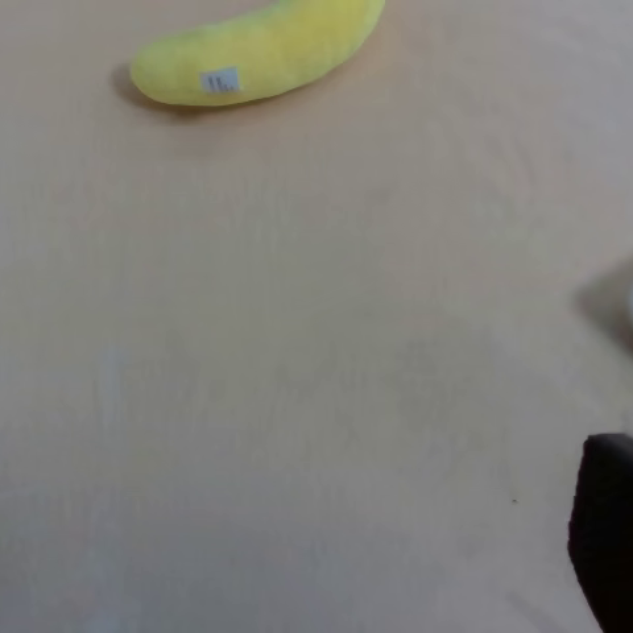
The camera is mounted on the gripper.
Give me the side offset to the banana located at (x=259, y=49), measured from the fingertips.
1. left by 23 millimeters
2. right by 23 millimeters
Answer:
2.
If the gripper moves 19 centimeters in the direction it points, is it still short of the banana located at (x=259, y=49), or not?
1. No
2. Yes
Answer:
2.
